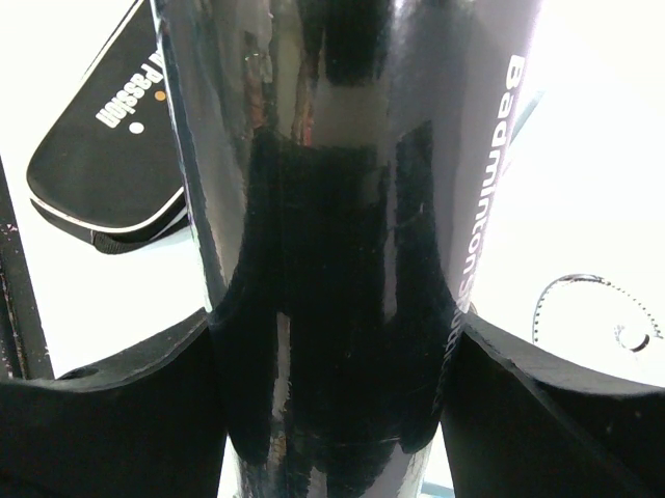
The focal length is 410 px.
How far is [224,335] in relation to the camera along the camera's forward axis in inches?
3.43

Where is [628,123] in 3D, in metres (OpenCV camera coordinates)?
(0.404, -0.179, 0.558)

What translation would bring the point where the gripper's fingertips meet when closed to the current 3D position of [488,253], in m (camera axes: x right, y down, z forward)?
(0.175, -0.015, 0.315)

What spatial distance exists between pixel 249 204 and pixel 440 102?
0.03m

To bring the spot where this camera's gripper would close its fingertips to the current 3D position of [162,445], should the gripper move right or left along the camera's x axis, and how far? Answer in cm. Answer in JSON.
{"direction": "left", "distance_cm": 3.2}

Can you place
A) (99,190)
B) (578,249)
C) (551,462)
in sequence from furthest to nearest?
(578,249) > (99,190) > (551,462)

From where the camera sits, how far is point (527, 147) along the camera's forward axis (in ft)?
1.62

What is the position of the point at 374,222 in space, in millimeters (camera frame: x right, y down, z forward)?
(6, -5, 63)

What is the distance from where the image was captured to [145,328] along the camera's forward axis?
0.998 feet

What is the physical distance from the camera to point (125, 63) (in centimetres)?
34.2

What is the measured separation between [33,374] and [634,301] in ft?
2.19

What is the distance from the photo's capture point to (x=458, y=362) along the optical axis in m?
0.10

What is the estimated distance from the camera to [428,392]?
93 mm

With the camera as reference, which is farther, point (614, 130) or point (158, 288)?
point (614, 130)

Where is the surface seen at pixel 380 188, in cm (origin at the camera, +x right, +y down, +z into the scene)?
(0.6, -1.0, 6.1)

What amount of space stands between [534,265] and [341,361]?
47.7 cm

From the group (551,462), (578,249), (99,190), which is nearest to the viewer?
(551,462)

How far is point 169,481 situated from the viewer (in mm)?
82

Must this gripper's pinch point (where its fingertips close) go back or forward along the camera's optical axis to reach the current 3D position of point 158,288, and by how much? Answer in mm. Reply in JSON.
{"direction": "forward", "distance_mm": 166}

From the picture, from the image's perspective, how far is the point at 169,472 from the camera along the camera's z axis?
8.1 cm

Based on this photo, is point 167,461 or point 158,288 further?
point 158,288

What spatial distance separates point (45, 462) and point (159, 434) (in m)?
0.03

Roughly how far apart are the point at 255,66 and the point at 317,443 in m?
0.08

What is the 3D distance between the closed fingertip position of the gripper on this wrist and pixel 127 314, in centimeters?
22.0

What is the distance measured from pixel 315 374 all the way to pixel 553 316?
47.8 cm

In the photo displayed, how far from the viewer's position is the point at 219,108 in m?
0.06

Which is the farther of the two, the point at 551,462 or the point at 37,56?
the point at 37,56
